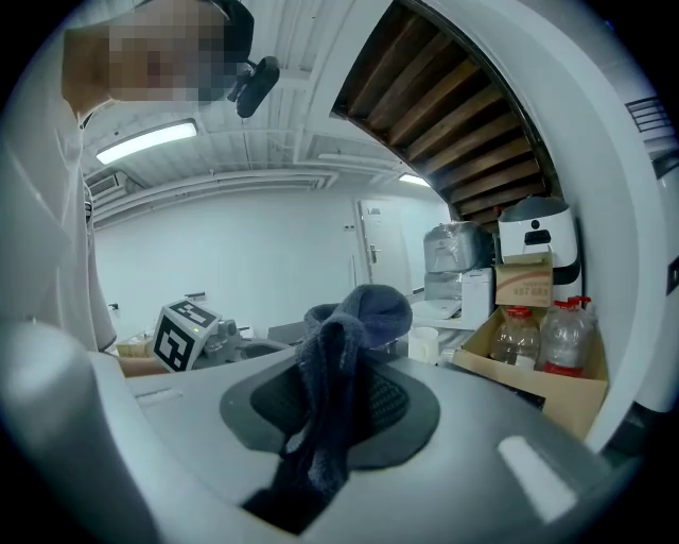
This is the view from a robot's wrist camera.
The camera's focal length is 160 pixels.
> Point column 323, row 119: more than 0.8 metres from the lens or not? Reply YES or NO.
YES
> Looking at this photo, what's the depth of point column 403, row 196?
3.29 metres
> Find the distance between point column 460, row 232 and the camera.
1.13 metres
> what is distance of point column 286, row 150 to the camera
1.95 metres
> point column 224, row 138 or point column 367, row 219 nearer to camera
point column 224, row 138
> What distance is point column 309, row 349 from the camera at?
0.07 metres
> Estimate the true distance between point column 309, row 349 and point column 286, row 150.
2.63 metres
